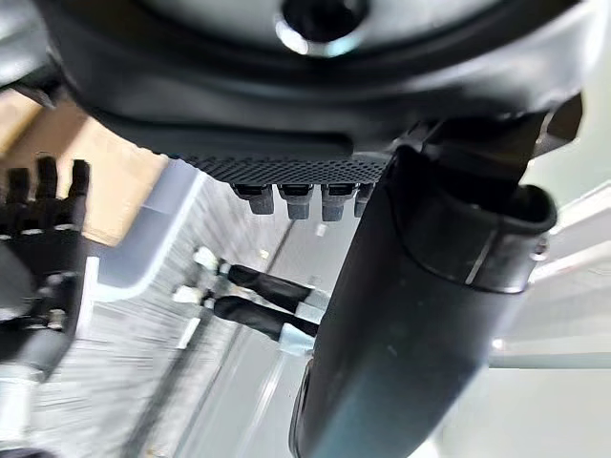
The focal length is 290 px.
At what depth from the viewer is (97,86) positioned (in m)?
0.05

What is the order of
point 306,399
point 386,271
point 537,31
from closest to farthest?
point 537,31 < point 386,271 < point 306,399

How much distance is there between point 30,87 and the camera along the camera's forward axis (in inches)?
10.46

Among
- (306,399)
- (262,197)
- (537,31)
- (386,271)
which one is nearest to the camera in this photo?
(537,31)

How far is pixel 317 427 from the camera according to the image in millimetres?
85

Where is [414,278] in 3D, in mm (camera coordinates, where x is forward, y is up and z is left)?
(60, -8, -20)

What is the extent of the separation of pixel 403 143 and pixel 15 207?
330mm

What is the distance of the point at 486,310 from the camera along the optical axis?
6.1cm

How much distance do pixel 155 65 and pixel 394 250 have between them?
0.177ft

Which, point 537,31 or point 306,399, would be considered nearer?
point 537,31

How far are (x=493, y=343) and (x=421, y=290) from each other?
0.02 meters

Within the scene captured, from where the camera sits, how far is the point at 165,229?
48.5 centimetres

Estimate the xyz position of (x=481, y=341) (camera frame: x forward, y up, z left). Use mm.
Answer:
(64, -22, -36)

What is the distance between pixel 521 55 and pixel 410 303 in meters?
0.05

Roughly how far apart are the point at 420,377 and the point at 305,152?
2.35 inches

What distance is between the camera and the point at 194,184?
51.0cm

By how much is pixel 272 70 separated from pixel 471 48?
0.097ft

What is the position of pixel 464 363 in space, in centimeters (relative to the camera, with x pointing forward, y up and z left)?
(6.6, -2.8, -3.3)

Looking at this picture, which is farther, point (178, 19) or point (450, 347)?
point (450, 347)

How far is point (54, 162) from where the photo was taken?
273 millimetres

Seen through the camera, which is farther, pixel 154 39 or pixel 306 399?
pixel 306 399

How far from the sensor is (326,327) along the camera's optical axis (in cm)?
8.3

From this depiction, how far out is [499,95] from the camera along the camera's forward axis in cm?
4.7
